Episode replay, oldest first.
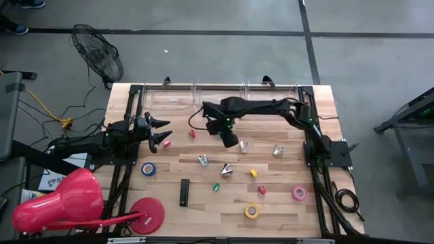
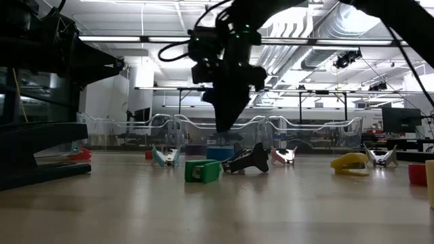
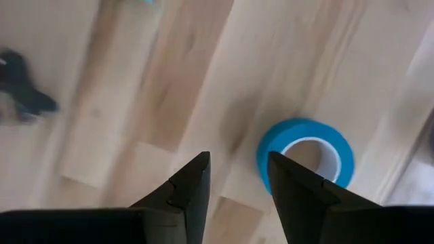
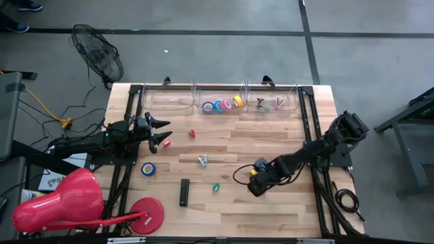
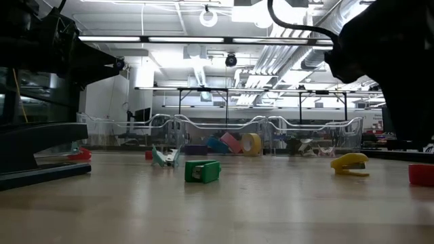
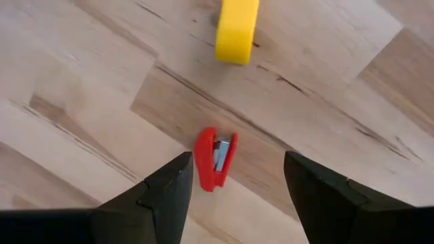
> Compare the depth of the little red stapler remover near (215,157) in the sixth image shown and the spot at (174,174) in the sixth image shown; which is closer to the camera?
The spot at (174,174) in the sixth image shown, I think.
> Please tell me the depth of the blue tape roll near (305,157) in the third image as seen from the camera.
I'd estimate 17.0 centimetres.
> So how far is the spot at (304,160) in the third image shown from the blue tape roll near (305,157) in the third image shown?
Somewhere around 0.3 centimetres.
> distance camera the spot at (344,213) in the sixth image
Roughly 6.3 centimetres from the viewpoint.
